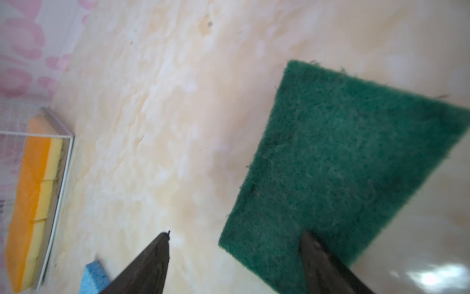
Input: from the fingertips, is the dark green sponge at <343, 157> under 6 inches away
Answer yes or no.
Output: yes
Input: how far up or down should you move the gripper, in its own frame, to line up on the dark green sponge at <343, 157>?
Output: up by 1.7 inches
